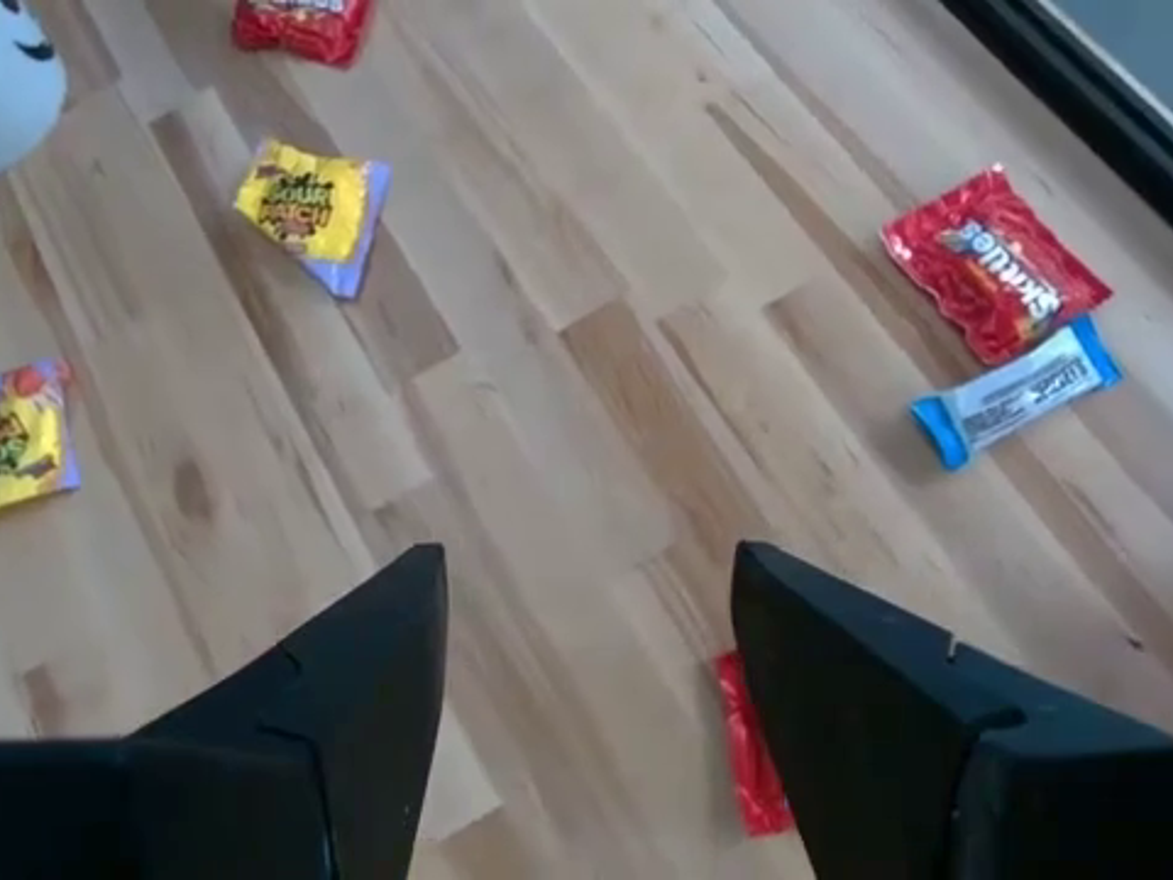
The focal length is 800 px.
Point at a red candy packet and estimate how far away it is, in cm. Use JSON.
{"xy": [976, 248], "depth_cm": 37.3}
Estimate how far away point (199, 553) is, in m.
0.387
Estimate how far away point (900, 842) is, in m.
0.068
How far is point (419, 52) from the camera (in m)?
0.456
